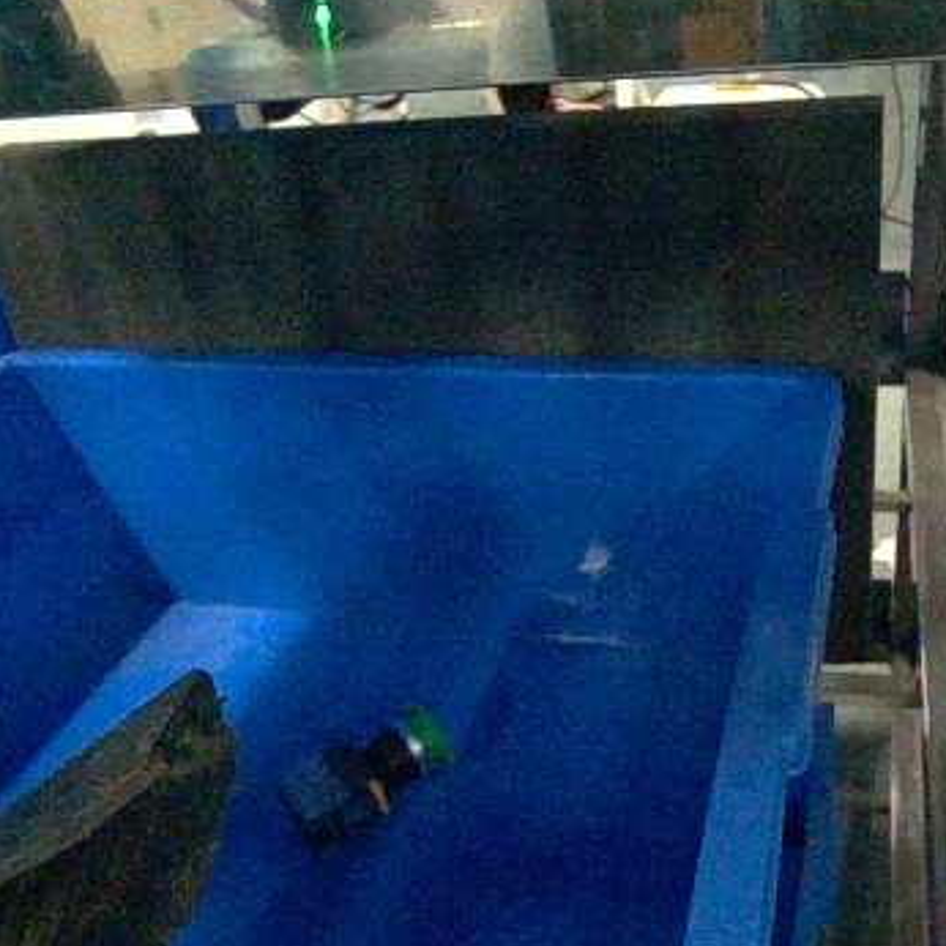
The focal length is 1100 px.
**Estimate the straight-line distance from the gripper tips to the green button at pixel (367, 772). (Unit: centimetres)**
approx. 43.0 centimetres

